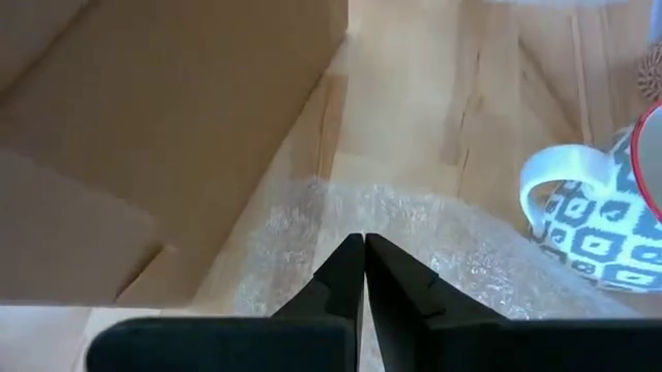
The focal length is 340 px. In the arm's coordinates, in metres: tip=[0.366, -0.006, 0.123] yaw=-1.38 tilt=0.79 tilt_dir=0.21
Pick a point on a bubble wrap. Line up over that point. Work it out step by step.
Bubble wrap: pixel (460, 241)
Where the gripper would land: (353, 298)
Gap right in the picture ~ 0.076 m
Gap up in the picture ~ 0.037 m
Picture right, in the arm's axes = (cos(yaw), sin(yaw)) = (cos(-1.38), sin(-1.38)) = (0.190, -0.982)
Picture up, in the arm's axes = (-sin(yaw), cos(yaw)) = (0.982, 0.190)
Move = gap right * picture right + gap up * picture up = 0.076 * (0.190, -0.982) + 0.037 * (0.982, 0.190) = (0.051, -0.068) m
Goal = tip + move = (0.366, -0.006) + (0.051, -0.068) = (0.417, -0.074) m
Length of the move = sqrt(0.051**2 + (-0.068)**2) = 0.085 m
Already lined up (within 0.02 m)? 0.085 >= 0.02, so no
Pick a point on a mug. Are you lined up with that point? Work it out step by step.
Mug: pixel (596, 226)
Where the gripper would land: (353, 298)
Gap right in the picture ~ 0.123 m
Gap up in the picture ~ 0.025 m
Picture right, in the arm's axes = (cos(yaw), sin(yaw)) = (cos(-1.38), sin(-1.38)) = (0.190, -0.982)
Picture up, in the arm's axes = (-sin(yaw), cos(yaw)) = (0.982, 0.190)
Move = gap right * picture right + gap up * picture up = 0.123 * (0.190, -0.982) + 0.025 * (0.982, 0.190) = (0.048, -0.116) m
Goal = tip + move = (0.366, -0.006) + (0.048, -0.116) = (0.414, -0.122) m
Length of the move = sqrt(0.048**2 + (-0.116)**2) = 0.126 m
Lined up (within 0.02 m)? 0.126 >= 0.02, so no
